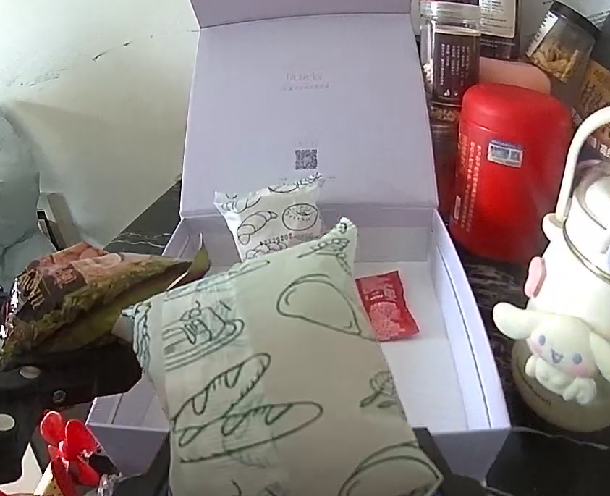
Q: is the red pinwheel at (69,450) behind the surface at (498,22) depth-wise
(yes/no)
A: No
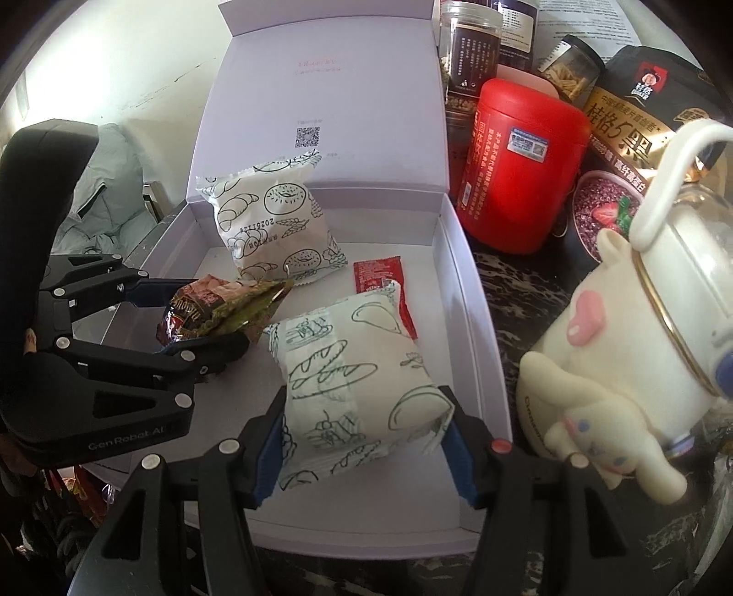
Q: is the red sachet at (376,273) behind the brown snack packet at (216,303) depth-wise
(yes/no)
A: Yes
